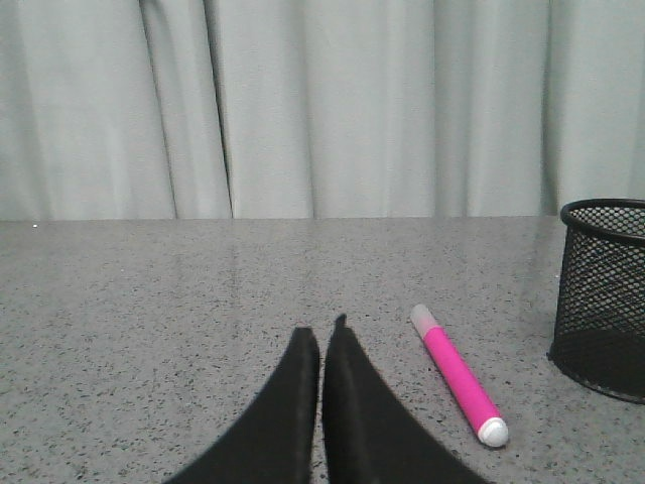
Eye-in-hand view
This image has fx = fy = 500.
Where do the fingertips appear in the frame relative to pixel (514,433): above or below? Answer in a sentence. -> In the frame, the fingertips are above pixel (514,433).
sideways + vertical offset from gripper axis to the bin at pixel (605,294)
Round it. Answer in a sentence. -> Move the gripper 16 centimeters right and 6 centimeters down.
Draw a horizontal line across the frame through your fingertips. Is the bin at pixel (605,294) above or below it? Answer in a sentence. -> In the frame, the bin at pixel (605,294) is above the fingertips.
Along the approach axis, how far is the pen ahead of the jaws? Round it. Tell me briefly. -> About 14 centimeters.
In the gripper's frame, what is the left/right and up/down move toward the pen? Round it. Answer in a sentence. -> Slide 8 centimeters right and 11 centimeters down.
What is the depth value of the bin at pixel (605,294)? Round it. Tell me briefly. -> Somewhere near 28 centimeters.
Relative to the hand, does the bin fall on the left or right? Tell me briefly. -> Right, I think.
